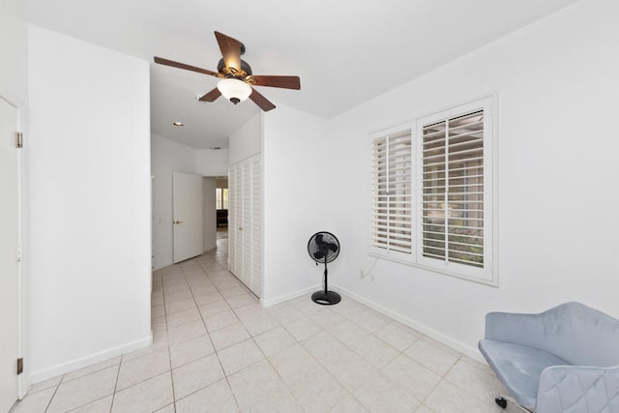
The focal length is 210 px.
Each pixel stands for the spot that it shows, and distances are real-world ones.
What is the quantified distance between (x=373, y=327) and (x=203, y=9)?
306 centimetres

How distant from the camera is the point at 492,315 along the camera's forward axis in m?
1.51

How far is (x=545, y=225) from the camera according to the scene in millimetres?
1479

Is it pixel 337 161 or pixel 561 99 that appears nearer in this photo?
pixel 561 99

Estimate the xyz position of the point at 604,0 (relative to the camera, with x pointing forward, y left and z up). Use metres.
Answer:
(1.28, -1.77, 1.24)

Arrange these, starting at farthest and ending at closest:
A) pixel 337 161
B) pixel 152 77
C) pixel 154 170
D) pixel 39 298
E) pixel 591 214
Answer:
pixel 154 170, pixel 337 161, pixel 152 77, pixel 39 298, pixel 591 214

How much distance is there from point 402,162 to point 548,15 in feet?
4.38

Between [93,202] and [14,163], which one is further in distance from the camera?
[93,202]

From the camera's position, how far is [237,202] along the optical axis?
3.59 metres

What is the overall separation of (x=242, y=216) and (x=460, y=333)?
3.02 metres

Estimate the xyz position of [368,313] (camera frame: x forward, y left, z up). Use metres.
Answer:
(2.55, -0.70, -1.28)

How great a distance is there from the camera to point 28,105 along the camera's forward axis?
59.7 inches

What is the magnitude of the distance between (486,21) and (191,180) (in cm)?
512

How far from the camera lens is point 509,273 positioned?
1.63 m

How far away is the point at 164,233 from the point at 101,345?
2.87 m

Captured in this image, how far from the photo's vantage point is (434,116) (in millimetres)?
2031

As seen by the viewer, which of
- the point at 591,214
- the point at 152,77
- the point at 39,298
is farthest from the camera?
the point at 152,77

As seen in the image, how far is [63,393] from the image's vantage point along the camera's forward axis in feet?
4.83

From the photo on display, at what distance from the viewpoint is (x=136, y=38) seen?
1656 mm

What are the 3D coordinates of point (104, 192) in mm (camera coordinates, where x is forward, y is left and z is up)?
(1761, 1688, 112)

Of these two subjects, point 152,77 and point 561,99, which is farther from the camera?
point 152,77

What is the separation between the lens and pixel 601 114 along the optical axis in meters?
1.29

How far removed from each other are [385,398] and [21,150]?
9.76ft
